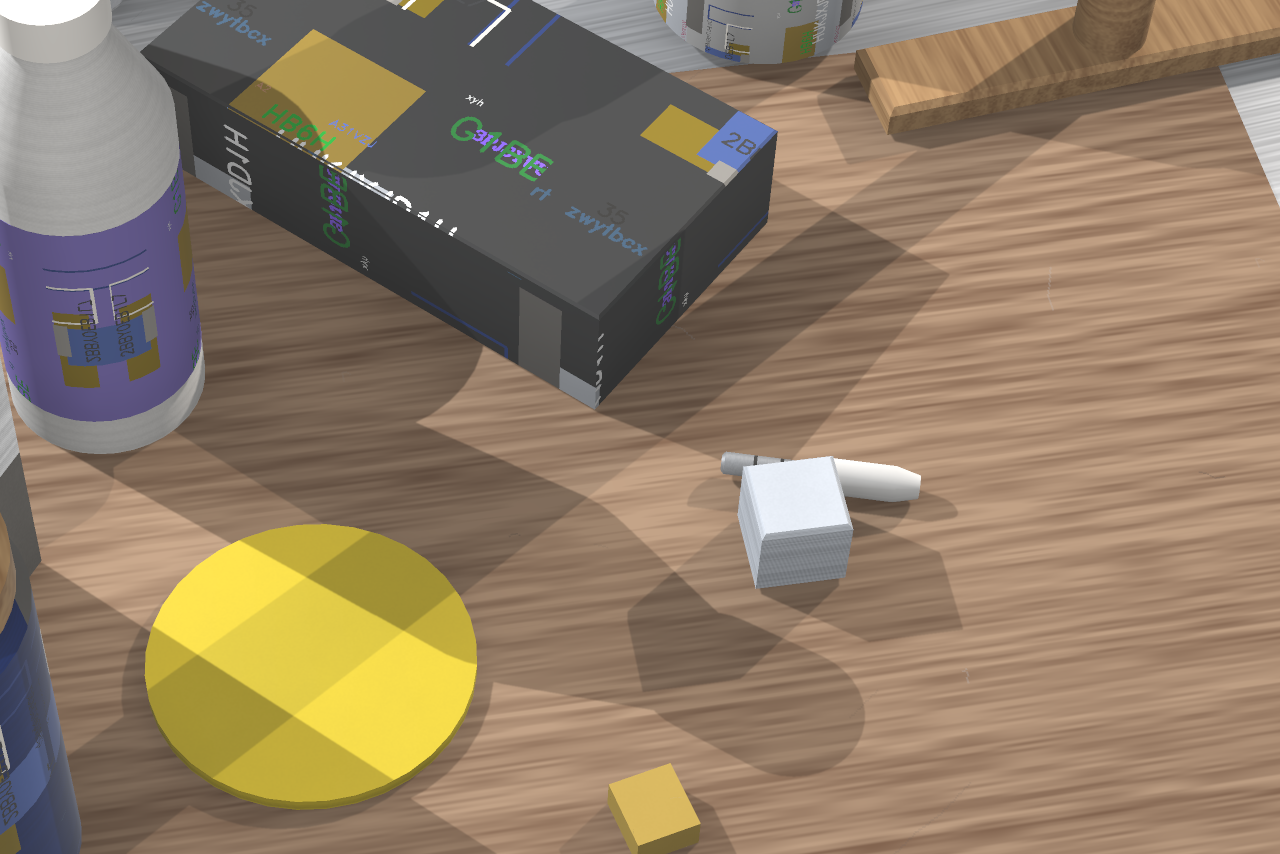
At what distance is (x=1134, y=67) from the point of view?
3.060ft

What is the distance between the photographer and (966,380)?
86.5 cm

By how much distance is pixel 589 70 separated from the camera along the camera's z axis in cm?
87.7

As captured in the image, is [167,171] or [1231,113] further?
[1231,113]

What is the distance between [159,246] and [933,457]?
22.7cm

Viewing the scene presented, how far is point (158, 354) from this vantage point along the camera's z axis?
0.812 meters

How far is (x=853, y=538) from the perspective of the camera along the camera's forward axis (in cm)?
82.8

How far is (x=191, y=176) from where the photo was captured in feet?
2.954

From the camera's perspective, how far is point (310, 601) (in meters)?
0.803

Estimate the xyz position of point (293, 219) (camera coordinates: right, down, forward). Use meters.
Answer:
(-0.103, -0.062, 0.881)

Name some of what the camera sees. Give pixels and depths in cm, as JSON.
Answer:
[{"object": "block", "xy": [654, 812], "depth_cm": 76.1}, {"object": "coaster", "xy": [311, 666], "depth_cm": 79.0}]

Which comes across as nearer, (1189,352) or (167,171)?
(167,171)

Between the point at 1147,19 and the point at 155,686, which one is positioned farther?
the point at 1147,19

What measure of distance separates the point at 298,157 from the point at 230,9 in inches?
2.36

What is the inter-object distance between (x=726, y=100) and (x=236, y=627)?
24.6cm

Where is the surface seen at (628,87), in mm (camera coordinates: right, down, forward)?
(-3, -100, 873)

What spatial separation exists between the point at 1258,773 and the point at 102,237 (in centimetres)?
33.5

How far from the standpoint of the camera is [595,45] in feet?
2.898
